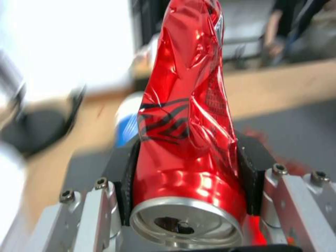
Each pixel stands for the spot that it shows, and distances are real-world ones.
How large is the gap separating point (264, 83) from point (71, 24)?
556mm

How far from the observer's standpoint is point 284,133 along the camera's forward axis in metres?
0.306

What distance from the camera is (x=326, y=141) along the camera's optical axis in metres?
0.296

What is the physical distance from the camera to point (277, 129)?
31.4 centimetres

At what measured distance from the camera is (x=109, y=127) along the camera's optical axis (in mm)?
350

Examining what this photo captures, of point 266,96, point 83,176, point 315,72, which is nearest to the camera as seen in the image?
point 83,176

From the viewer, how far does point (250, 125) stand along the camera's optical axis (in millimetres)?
321

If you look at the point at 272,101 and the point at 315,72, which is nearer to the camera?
the point at 272,101

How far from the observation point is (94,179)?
0.277 meters

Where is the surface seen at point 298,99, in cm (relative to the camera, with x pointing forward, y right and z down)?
(40.1, 31.2, -5.1)

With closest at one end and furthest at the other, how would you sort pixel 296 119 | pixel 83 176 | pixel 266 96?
pixel 83 176 → pixel 296 119 → pixel 266 96

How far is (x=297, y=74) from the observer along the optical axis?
1.574ft

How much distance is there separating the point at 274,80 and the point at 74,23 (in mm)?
575

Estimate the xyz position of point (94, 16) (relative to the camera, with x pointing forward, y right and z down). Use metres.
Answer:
(0.487, -0.207, -0.239)

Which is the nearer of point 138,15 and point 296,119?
point 296,119

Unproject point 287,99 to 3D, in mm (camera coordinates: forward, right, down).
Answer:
(398, 284, -51)

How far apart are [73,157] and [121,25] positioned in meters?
0.329

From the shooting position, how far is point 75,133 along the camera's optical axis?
34.1 cm

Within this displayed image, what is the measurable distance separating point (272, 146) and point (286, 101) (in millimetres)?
161

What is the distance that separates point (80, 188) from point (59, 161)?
0.220ft

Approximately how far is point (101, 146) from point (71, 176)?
6.3 centimetres

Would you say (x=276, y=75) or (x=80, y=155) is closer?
(x=80, y=155)

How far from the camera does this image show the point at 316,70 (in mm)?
494
